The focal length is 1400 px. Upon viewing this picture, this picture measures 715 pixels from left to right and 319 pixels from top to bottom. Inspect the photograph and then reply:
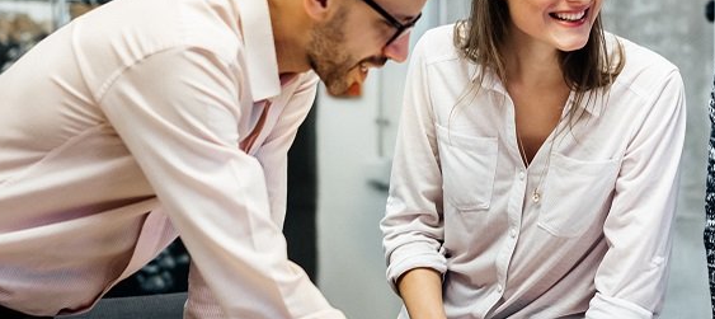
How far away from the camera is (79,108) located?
1.84 m

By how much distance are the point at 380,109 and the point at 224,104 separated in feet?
12.2

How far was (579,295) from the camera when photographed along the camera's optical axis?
2.50 meters

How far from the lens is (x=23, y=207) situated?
1886mm

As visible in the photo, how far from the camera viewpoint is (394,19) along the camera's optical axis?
1.92 m

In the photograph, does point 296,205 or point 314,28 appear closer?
point 314,28

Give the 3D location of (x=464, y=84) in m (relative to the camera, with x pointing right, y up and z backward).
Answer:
(0.20, 0.14, -2.59)

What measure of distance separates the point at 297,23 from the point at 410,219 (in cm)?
78

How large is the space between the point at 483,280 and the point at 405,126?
33cm

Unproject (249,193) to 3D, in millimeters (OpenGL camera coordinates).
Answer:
(-133, -43, -1762)

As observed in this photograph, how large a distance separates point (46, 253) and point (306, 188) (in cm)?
340

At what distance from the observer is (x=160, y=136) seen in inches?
68.8

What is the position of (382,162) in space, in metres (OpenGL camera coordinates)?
(0.10, -0.01, -5.46)

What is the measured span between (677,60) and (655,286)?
2713 millimetres

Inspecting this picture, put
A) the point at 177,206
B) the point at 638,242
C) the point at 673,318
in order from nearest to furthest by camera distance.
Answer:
the point at 177,206
the point at 638,242
the point at 673,318

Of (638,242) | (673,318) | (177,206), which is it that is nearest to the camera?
(177,206)

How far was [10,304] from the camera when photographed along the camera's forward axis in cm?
193

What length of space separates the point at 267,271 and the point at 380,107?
3767 millimetres

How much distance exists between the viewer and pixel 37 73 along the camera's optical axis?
1.88 m

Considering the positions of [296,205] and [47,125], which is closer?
[47,125]

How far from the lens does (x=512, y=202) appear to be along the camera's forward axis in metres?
2.51

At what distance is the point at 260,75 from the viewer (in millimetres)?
1920

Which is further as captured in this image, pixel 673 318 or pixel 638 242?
pixel 673 318
